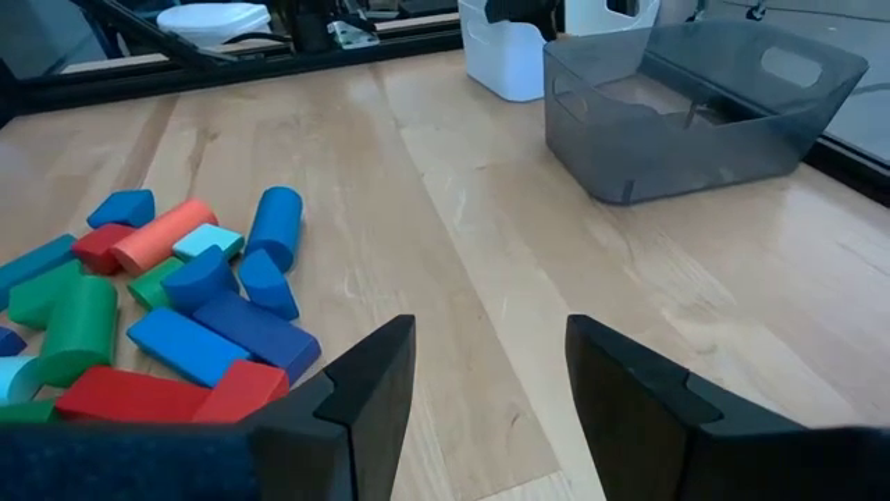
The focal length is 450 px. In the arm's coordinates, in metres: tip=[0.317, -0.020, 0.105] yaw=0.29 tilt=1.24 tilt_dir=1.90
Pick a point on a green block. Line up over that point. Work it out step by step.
Green block: at (35, 292)
Where the gripper would land: below the picture
Offset right in the picture ≈ -0.270 m
Offset up in the picture ≈ 0.119 m
Picture right, in the arm's axes = (cos(yaw), sin(yaw)) = (cos(0.29), sin(0.29)) = (0.958, 0.286)
Picture up, in the arm's axes = (-sin(yaw), cos(yaw)) = (-0.286, 0.958)
Move = offset right × picture right + offset up × picture up = -0.270 × (0.958, 0.286) + 0.119 × (-0.286, 0.958) = (-0.293, 0.037) m
Target = tip + move = (0.317, -0.020) + (-0.293, 0.037) = (0.024, 0.017) m
Length of the move = √((-0.293)² + 0.037²) = 0.295 m
Already lined up (within 0.02 m)? 0.295 ≥ 0.02, so no
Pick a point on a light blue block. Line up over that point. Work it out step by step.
Light blue block: at (209, 235)
Where the gripper would land: below the picture
Offset right in the picture ≈ -0.185 m
Offset up in the picture ≈ 0.171 m
Picture right, in the arm's axes = (cos(yaw), sin(yaw)) = (cos(0.29), sin(0.29)) = (0.958, 0.286)
Picture up, in the arm's axes = (-sin(yaw), cos(yaw)) = (-0.286, 0.958)
Move = offset right × picture right + offset up × picture up = -0.185 × (0.958, 0.286) + 0.171 × (-0.286, 0.958) = (-0.226, 0.111) m
Target = tip + move = (0.317, -0.020) + (-0.226, 0.111) = (0.091, 0.091) m
Length of the move = √((-0.226)² + 0.111²) = 0.252 m
Already lined up (within 0.02 m)? 0.252 ≥ 0.02, so no
